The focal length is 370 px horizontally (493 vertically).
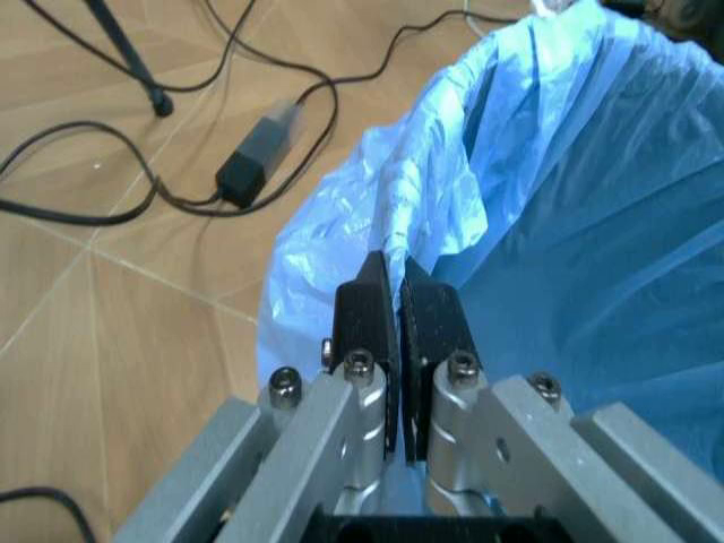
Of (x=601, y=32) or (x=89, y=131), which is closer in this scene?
(x=601, y=32)

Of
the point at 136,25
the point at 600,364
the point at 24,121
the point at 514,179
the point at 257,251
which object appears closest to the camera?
the point at 514,179

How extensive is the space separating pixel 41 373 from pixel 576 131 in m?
0.534

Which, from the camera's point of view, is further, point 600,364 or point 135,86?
point 135,86

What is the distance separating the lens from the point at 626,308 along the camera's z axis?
0.662 ft

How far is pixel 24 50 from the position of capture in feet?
2.201

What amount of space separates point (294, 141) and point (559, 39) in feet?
1.621

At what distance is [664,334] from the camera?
0.193 m

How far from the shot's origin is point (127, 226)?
50.5 cm

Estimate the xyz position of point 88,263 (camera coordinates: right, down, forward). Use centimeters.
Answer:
(-35.6, -0.8, 47.4)

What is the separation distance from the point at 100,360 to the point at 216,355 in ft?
0.431

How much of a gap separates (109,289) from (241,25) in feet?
1.657

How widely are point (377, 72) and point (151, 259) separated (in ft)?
1.555

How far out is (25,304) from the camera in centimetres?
44.2

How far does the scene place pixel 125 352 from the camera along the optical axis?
42.4 cm

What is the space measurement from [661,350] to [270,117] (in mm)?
564

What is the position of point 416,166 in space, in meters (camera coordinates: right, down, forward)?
(0.020, -0.028, 0.131)

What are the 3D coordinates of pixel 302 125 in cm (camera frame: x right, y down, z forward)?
(-9.9, -18.9, 62.9)

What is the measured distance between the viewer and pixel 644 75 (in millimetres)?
163

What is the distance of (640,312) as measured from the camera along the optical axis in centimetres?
19.8

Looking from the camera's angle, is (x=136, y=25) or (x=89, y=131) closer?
(x=89, y=131)

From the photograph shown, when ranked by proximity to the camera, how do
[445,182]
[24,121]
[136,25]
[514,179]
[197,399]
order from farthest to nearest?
1. [136,25]
2. [24,121]
3. [197,399]
4. [514,179]
5. [445,182]

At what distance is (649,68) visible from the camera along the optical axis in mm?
162
